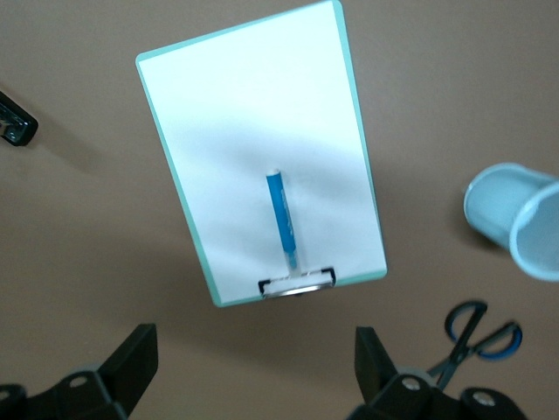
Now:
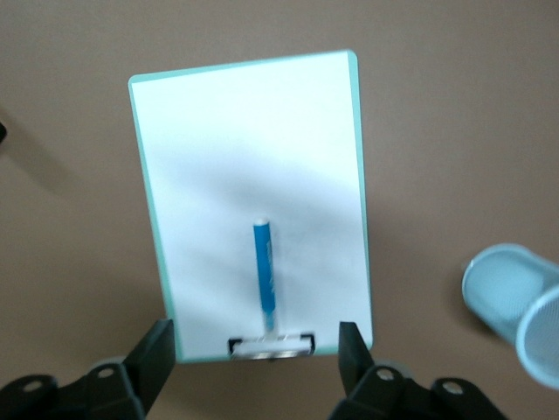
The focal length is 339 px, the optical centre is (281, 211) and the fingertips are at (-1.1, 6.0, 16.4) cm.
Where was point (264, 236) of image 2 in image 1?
[277, 185]
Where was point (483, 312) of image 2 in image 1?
[484, 227]
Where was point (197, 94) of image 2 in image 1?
[199, 63]
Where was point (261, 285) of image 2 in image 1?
[280, 229]
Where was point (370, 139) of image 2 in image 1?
[363, 82]
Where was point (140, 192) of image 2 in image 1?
[162, 162]
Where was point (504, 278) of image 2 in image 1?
[501, 194]
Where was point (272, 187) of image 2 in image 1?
[278, 141]
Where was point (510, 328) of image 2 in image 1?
[506, 236]
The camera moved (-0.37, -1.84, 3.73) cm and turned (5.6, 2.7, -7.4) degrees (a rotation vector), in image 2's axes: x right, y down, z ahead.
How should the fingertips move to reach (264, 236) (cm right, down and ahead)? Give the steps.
Same point in image 1: (277, 185)
Lens distortion: small
Corrected for the turn = (277, 185) rotated by (-5.6, -2.7, 7.4) degrees = (262, 217)
Parallax in y = 217 − 236 = -19 px
Pixels from centre = 217 − 211 = 6 px
Depth = (focal length × move down − pixels from centre × move ahead) ÷ parallax = (339 × (-1.84) − 6 × 3.73) ÷ (-19) = (-623.76 − 22.38) ÷ (-19) = -646.14 ÷ (-19) = 34.0 cm
Right of the camera = (x − centre x) × depth ÷ focal length = (264 − 281) × 34.0 ÷ 339 = -1.7 cm
Down from the camera = (y − centre y) × depth ÷ focal length = (236 − 211) × 34.0 ÷ 339 = 2.5 cm
From the fingertips = (right, down, depth) − fingertips = (-1.7, 2.5, 34.0) − (-1.1, 6.0, 16.4) = (-0.6, -3.5, 17.6) cm
If I closed now, would that point be between the fingertips? no
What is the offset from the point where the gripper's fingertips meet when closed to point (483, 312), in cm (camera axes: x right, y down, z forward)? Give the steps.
Same point in image 1: (484, 227)
Lens distortion: small
Corrected for the turn = (484, 227) rotated by (-5.6, -2.7, 7.4) degrees = (460, 284)
Parallax in y = 284 − 312 = -28 px
Pixels from centre = 284 − 211 = 73 px
Depth = (focal length × move down − pixels from centre × move ahead) ÷ parallax = (339 × (-1.84) − 73 × 3.73) ÷ (-28) = (-623.76 − 272.29) ÷ (-28) = -896.05 ÷ (-28) = 32.0 cm
Right of the camera ≈ 19.3 cm
Down from the camera ≈ 9.7 cm
From the fingertips = (right, down, depth) − fingertips = (19.3, 9.7, 32.0) − (-1.1, 6.0, 16.4) = (20.4, 3.7, 15.6) cm
If I closed now, would that point be between the fingertips? no
